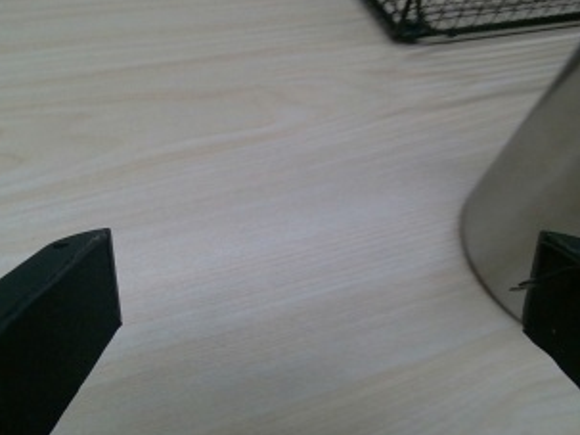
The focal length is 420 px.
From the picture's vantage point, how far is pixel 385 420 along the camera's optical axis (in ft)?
0.444

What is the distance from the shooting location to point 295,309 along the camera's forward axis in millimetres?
154

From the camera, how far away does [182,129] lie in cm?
20.0

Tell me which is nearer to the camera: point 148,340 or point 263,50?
point 148,340

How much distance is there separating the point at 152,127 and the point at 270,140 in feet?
0.188

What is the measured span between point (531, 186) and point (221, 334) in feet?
0.388

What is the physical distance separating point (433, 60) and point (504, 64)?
0.045m

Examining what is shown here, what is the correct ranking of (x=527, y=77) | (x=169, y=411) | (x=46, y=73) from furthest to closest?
(x=527, y=77), (x=46, y=73), (x=169, y=411)

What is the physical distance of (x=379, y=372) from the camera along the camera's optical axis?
5.67 inches

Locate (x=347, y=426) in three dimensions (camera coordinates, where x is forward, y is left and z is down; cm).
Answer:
(13.3, -1.9, 6.8)

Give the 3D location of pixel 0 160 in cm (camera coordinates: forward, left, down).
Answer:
(18.1, 12.8, -2.5)

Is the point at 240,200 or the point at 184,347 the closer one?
the point at 184,347

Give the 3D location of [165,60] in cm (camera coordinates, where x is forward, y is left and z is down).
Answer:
(22.8, 6.8, -8.6)

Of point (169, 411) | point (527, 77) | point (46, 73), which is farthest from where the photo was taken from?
point (527, 77)

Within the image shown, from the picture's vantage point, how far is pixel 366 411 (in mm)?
137

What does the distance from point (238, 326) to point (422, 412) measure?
6.9 cm

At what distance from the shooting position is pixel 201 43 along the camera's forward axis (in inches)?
9.41

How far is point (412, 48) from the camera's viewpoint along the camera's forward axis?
0.253 meters

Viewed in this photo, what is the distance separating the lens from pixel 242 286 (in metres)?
0.158

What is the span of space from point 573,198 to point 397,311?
69 mm

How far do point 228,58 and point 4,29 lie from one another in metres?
0.128

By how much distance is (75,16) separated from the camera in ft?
0.800

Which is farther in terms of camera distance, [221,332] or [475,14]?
[475,14]
